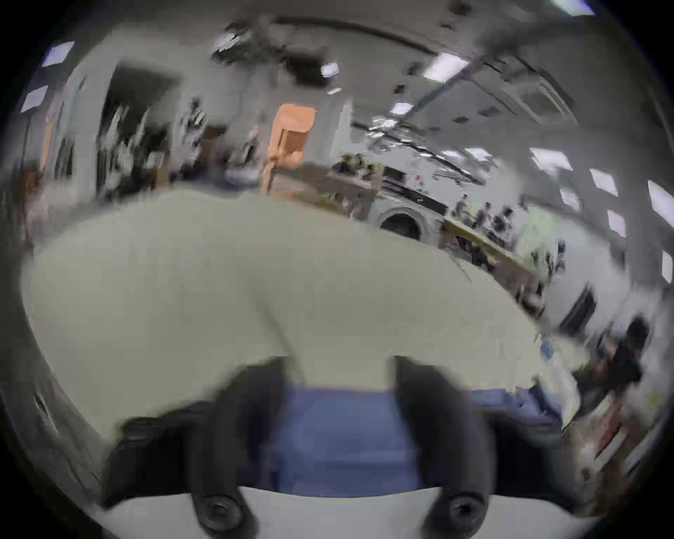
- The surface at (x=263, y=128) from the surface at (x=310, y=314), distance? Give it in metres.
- 6.67 m.
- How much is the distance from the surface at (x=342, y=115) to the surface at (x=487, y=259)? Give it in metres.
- 5.50 m.
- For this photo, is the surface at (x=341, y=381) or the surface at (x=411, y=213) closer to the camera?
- The surface at (x=341, y=381).
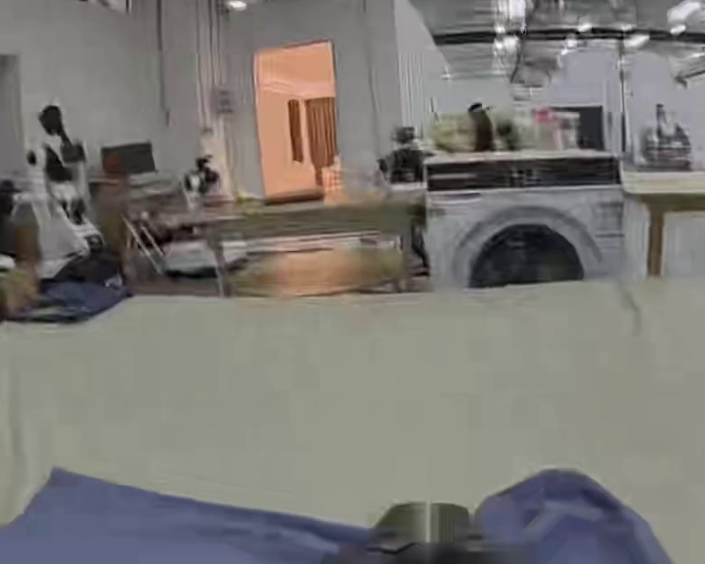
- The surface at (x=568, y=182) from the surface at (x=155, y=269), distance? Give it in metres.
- 4.05 m.
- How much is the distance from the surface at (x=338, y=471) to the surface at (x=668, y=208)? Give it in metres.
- 1.26 m.
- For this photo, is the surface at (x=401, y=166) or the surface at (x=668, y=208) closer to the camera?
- The surface at (x=668, y=208).
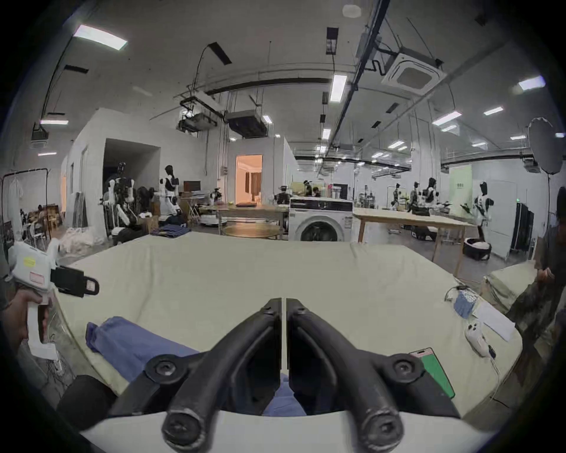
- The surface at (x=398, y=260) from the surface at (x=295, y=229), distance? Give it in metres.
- 0.94 m.
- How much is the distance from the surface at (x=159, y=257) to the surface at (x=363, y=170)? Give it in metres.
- 7.99 m.
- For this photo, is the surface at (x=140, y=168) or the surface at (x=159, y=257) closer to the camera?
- The surface at (x=159, y=257).
